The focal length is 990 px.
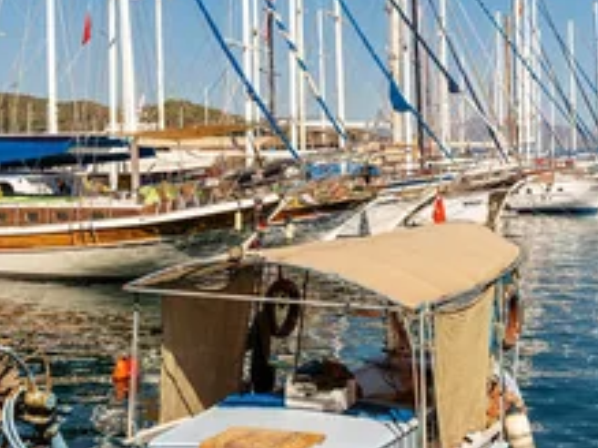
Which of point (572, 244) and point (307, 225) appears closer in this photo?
point (307, 225)

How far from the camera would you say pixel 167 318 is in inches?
534

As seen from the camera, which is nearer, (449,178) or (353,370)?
(353,370)

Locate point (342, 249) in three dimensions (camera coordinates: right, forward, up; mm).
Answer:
(578, 12840, -324)

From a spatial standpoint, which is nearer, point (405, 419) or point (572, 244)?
point (405, 419)

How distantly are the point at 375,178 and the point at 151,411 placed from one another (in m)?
26.1

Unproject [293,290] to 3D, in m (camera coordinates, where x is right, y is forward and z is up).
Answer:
(-0.07, 15.08, -0.99)

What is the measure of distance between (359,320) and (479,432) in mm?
17289

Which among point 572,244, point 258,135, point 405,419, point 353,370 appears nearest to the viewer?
point 405,419

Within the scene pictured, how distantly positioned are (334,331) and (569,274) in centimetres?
1636

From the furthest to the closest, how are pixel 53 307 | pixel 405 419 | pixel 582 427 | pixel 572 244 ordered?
pixel 572 244 → pixel 53 307 → pixel 582 427 → pixel 405 419

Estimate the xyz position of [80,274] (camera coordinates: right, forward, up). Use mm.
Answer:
(-7743, 35909, -1745)

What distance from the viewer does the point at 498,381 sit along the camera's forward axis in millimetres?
15392

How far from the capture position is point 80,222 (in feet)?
114

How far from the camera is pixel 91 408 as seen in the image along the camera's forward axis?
771 inches

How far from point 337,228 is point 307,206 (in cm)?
255

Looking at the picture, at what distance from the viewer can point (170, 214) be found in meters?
34.4

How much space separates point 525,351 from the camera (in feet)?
82.7

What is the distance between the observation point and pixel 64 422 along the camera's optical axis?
18.6 m

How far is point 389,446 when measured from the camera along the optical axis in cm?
1154

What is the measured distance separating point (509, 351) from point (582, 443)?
7.11 m

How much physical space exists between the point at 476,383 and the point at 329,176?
25.6m

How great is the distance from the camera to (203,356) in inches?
548
